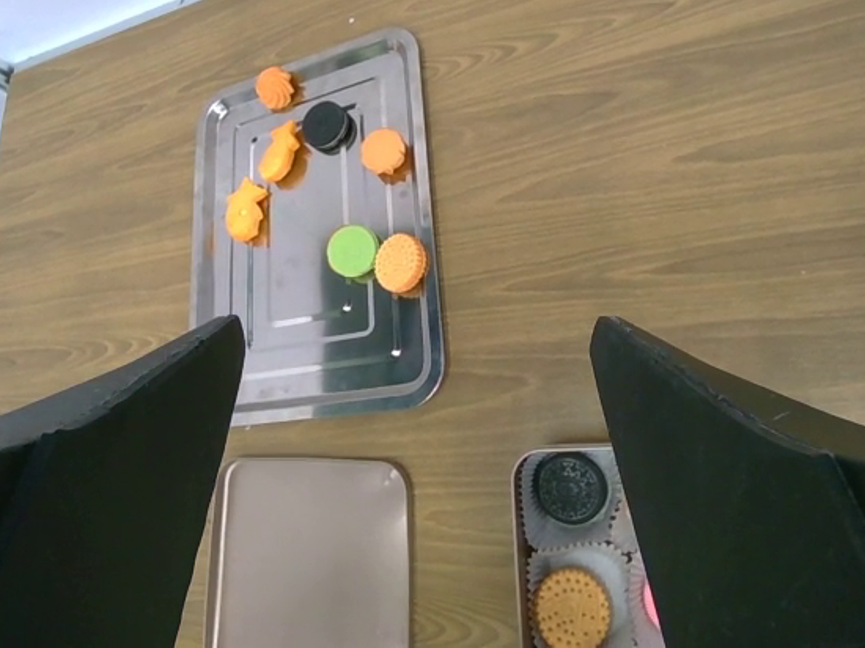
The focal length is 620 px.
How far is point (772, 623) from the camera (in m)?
0.081
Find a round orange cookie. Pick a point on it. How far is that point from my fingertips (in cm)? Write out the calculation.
Where the fingertips would meet: at (409, 343), depth: about 14.9 cm
Round orange cookie: at (573, 612), depth: about 38.7 cm
Ahead = object depth - fingertip depth = 38.7 - 14.9 = 23.8 cm
Right of the fingertips: about 10.2 cm
Down from the fingertips: about 19.8 cm
Straight-line distance = sqrt(ahead^2 + right^2 + down^2) = sqrt(23.8^2 + 10.2^2 + 19.8^2) = 32.6 cm
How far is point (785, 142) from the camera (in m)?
0.419
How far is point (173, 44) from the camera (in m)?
0.723
